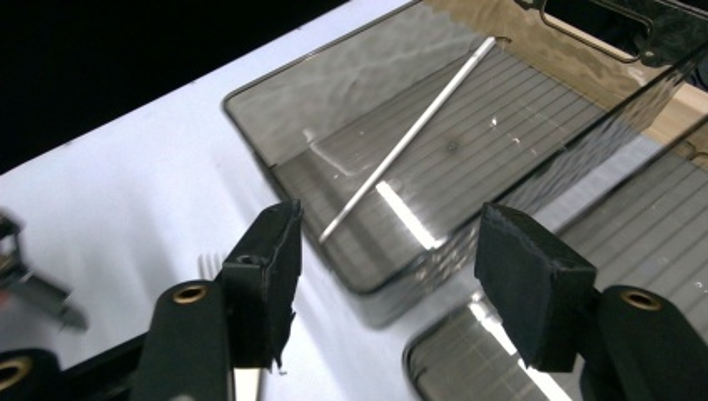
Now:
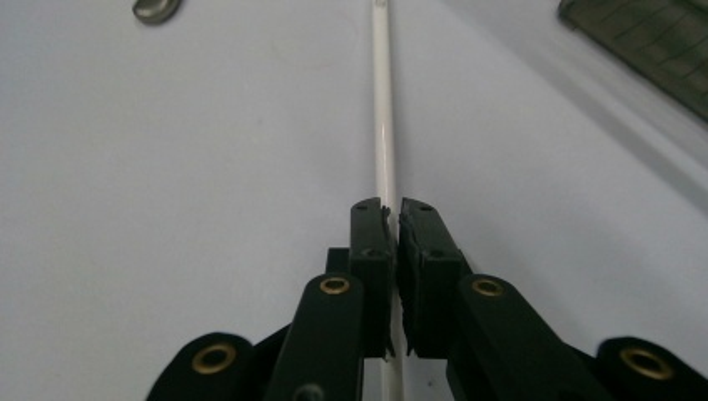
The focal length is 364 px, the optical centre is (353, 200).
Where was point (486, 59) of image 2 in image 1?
out of view
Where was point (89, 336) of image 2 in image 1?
out of view
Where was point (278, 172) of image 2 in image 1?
out of view
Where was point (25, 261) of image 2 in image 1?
out of view
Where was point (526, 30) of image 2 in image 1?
out of view
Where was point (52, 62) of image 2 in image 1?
out of view
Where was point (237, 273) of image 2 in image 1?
out of view
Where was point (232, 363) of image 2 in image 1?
on the gripper
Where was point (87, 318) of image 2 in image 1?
out of view
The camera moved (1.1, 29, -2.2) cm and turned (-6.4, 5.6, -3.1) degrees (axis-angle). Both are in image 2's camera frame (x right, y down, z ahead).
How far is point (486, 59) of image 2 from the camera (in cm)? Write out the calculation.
Match in image 1: out of view, so can't triangulate
Depth ≈ 15.6 cm
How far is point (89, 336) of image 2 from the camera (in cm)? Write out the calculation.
Match in image 1: out of view, so can't triangulate
Depth ≈ 10.9 cm
